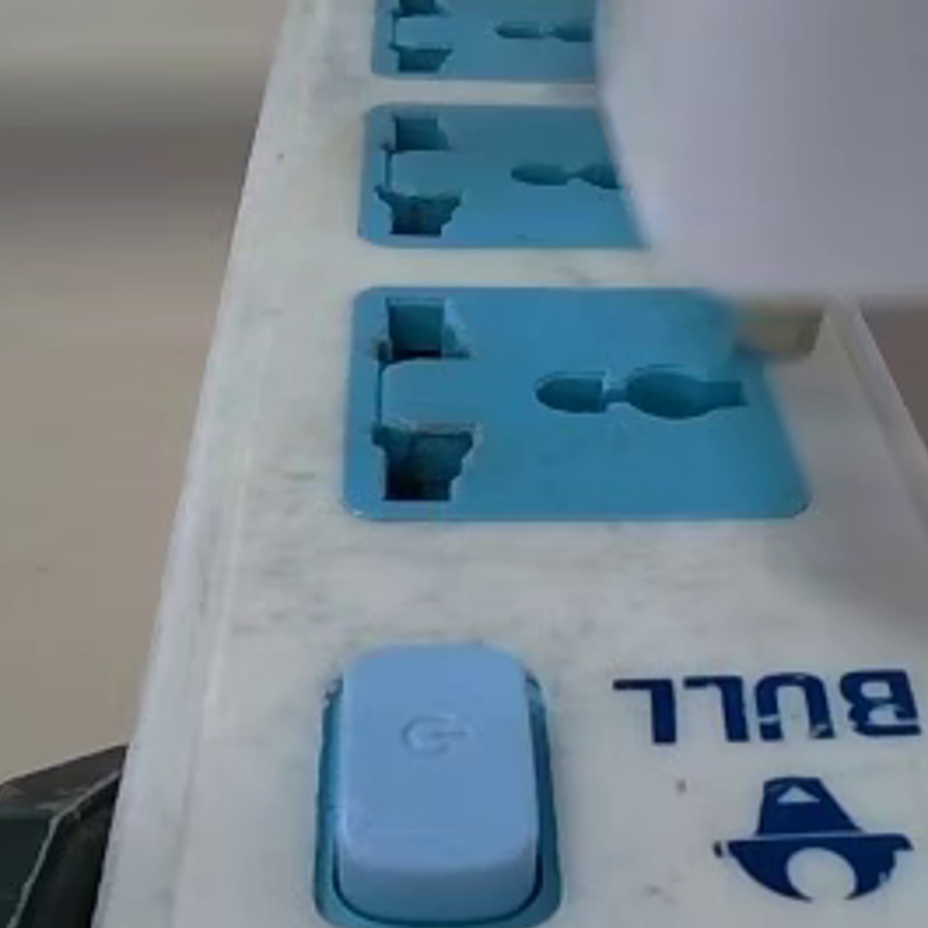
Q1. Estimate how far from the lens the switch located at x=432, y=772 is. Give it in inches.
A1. Somewhere near 2.7 in.

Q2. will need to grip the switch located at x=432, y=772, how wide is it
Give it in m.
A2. I'd say 0.010 m.

